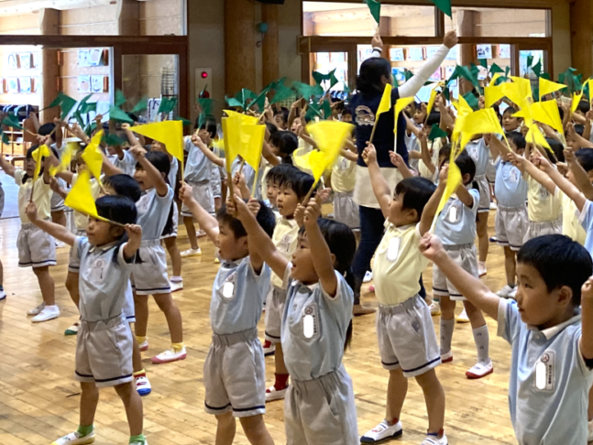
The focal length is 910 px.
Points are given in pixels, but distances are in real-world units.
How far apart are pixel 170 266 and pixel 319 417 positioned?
519cm

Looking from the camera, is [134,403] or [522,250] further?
[134,403]

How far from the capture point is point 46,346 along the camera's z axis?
18.8 ft

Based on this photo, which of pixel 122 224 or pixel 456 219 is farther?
pixel 456 219

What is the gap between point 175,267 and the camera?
24.0ft

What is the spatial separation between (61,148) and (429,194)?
4.04 m

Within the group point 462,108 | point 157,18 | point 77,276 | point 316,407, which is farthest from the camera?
point 157,18

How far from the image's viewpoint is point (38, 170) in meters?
5.76

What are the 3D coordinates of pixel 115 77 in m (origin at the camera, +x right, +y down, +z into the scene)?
(-2.05, -1.65, 10.22)

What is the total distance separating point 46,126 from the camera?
8209 millimetres

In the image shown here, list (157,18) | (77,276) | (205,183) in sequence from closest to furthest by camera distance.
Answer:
(77,276) → (205,183) → (157,18)

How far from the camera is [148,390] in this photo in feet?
15.7

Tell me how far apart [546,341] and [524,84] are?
2.10 metres

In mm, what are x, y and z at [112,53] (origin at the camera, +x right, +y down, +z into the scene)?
(-2072, -1901, 10124)

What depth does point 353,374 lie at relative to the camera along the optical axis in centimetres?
494

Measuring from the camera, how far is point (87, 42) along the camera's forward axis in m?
9.75

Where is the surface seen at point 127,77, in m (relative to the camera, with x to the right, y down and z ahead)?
(-1.93, -1.66, 10.30)

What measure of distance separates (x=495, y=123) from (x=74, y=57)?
842cm

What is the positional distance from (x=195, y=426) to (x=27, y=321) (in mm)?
2479

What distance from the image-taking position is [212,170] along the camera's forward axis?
8682 mm

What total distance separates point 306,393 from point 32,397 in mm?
2316

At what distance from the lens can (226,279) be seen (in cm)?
354
